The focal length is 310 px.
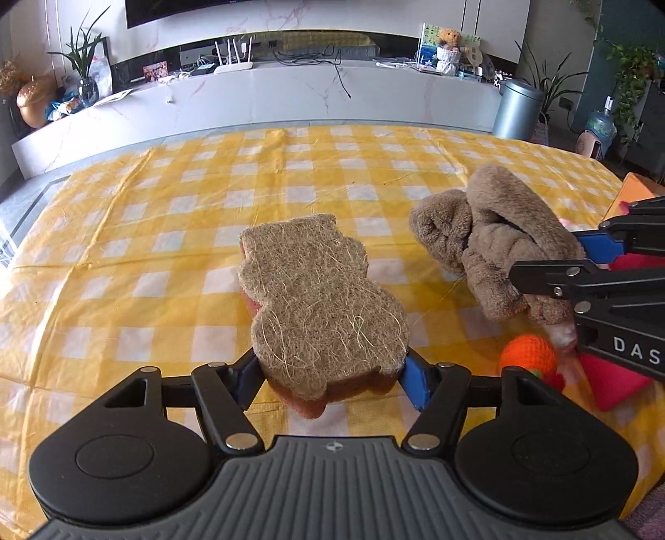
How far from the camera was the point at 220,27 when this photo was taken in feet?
3.952

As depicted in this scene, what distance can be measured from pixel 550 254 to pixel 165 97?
175.7cm

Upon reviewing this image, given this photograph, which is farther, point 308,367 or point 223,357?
point 223,357

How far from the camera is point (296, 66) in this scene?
1.273 metres

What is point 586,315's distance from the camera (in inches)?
3.20

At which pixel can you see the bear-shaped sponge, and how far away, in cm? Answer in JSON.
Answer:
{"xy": [315, 299], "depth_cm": 14.1}

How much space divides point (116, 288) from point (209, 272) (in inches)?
3.64

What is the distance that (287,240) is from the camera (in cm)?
16.5

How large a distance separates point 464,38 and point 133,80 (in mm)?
2036

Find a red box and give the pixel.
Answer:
(614,381)

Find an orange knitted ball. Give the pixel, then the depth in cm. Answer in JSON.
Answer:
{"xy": [528, 357], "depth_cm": 15.1}

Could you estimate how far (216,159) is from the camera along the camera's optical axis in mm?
372

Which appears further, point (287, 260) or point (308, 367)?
point (287, 260)

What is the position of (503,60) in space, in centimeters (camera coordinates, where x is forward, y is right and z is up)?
(144.6, 112.3, 143.3)

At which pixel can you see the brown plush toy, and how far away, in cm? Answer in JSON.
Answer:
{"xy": [491, 241], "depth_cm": 16.2}

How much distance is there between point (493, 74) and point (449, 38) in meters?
0.396

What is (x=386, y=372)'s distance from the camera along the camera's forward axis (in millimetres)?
121

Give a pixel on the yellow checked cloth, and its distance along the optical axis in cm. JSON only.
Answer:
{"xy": [166, 199], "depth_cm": 31.3}

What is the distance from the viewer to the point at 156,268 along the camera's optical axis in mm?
244

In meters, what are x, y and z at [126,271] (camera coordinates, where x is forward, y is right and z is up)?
(0.241, -0.192, 0.005)

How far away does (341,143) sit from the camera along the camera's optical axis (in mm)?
407

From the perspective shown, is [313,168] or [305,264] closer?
[305,264]
